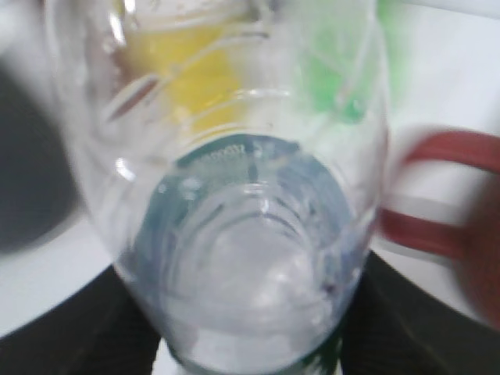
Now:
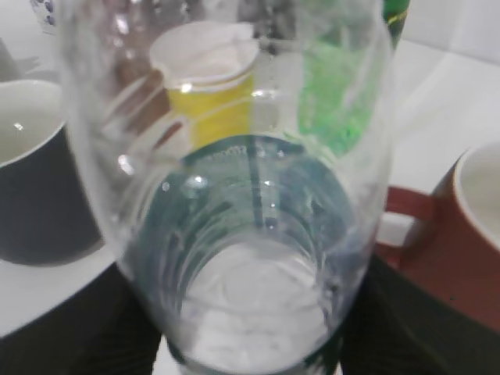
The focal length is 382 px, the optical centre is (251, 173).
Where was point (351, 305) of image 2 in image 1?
on the gripper
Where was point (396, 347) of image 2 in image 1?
on the gripper
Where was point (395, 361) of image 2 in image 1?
on the gripper
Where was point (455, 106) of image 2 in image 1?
[463, 69]
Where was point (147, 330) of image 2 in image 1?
on the gripper
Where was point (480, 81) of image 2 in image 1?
[488, 42]
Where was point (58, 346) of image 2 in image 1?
on the gripper
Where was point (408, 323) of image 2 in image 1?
on the gripper
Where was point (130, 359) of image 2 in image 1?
on the gripper
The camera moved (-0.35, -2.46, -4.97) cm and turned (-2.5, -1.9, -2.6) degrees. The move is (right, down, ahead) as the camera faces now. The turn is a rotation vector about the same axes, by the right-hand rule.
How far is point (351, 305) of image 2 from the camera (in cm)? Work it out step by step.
Match in image 1: it moves with the camera, so can't triangulate
Depth ≈ 9.3 cm
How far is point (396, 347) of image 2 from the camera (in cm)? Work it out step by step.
Match in image 1: it moves with the camera, so can't triangulate
Depth ≈ 6.7 cm
